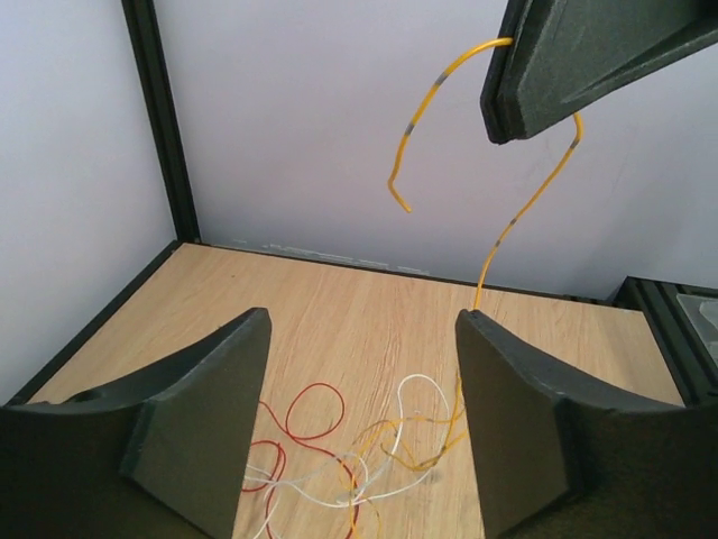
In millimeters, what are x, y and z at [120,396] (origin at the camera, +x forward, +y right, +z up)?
(73, -40, -21)

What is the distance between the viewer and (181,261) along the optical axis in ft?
2.208

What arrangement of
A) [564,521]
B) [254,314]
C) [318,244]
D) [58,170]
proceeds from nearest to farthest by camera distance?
[564,521] < [254,314] < [58,170] < [318,244]

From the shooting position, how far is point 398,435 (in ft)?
1.461

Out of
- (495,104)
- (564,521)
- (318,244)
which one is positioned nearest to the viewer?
(564,521)

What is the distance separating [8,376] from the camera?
0.486 metres

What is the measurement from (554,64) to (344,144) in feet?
1.804

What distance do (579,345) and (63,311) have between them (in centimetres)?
65.3

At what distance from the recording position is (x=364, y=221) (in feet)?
2.315

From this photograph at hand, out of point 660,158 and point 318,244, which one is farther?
point 318,244

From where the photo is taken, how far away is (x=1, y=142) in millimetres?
437

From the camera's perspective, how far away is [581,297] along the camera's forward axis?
70.6 centimetres

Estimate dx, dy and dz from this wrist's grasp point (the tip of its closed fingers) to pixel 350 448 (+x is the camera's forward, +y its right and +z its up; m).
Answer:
(0.281, -0.003, -0.157)

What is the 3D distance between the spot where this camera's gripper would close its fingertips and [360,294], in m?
0.472

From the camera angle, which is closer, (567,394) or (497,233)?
(567,394)

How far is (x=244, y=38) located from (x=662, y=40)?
0.569m

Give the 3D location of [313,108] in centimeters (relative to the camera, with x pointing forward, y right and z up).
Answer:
(61.2, -6.5, 22.7)

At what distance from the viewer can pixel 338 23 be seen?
0.542 metres

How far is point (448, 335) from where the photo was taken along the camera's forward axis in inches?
22.13

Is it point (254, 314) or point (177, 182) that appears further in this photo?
point (177, 182)

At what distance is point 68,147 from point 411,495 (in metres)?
0.541

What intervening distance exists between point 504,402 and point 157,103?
0.685m

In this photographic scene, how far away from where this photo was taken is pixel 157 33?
589 mm

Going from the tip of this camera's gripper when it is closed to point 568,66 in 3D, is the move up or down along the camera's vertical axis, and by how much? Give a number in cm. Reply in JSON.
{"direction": "up", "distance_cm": 6.8}

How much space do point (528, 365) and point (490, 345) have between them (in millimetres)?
15

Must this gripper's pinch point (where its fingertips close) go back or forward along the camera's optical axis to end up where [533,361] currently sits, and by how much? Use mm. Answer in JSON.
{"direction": "back", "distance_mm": 55}

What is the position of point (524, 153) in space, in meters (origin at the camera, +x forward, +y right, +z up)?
(0.591, 0.223, 0.159)
